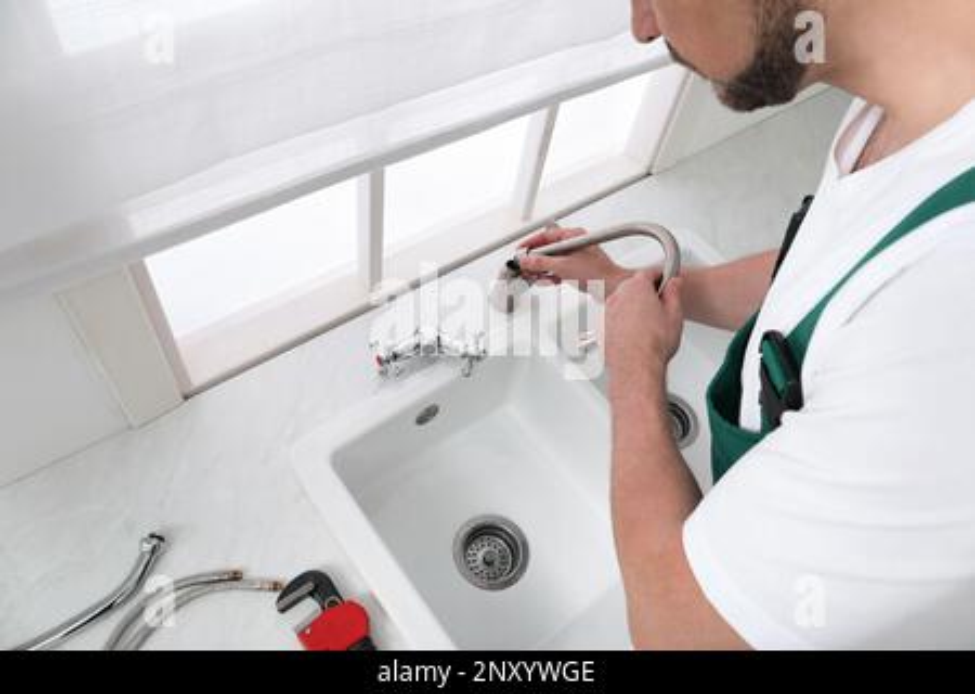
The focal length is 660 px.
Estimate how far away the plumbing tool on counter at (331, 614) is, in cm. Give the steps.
Opposite edges: (277, 610), (367, 611)
True span ≈ 9.8 cm
Span in the image = √((367 - 277)² + (611 - 610)²) = 90 px
Distance from the camera = focal length × true span / span in the image = 660 × 9.8 / 90 = 71.9 cm
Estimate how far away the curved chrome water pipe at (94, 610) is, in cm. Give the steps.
Opposite edges: (27, 650), (165, 536)
True span ≈ 19.3 cm
Span in the image = √((165 - 27)² + (650 - 536)²) = 179 px
Distance from the camera = focal length × true span / span in the image = 660 × 19.3 / 179 = 71.2 cm
